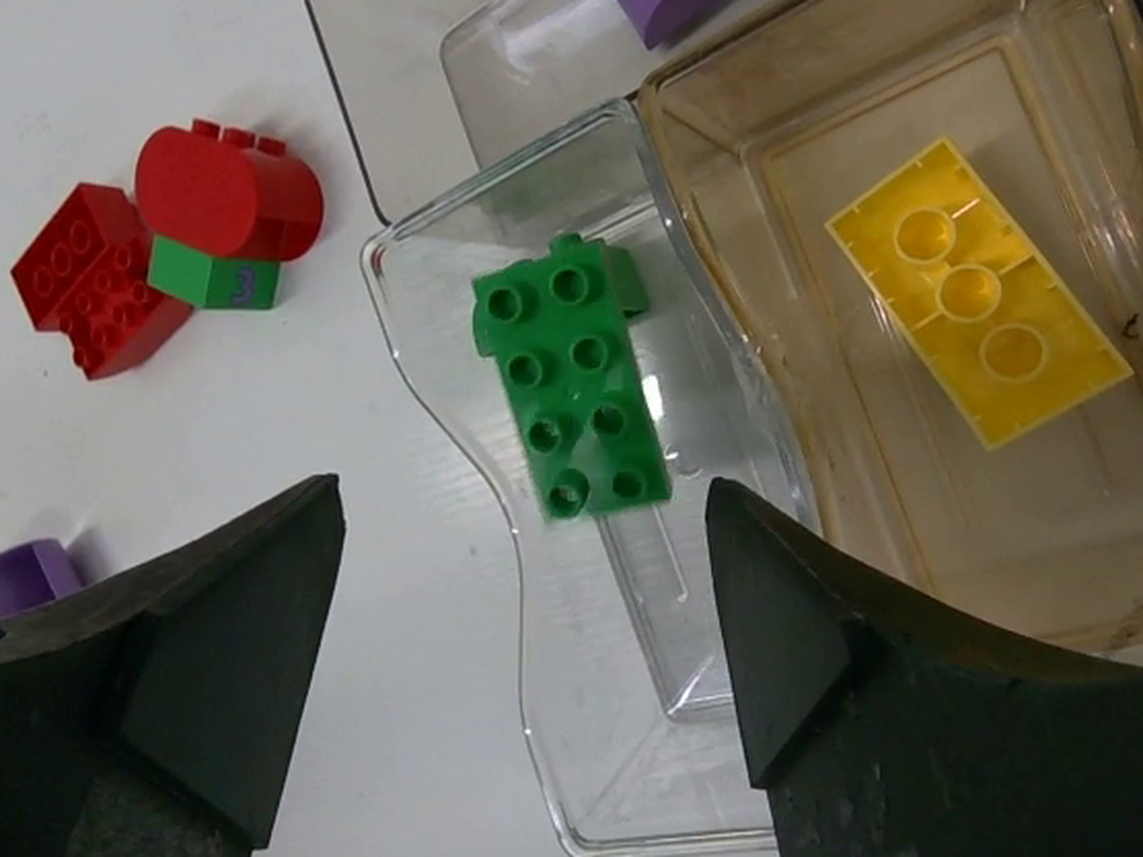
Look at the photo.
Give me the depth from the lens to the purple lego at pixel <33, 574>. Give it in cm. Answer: about 35.0cm
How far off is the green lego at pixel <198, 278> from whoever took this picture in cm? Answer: about 27.9cm
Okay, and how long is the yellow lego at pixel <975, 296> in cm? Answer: about 6.2cm
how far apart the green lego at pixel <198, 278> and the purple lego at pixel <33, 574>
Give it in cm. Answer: about 17.3cm
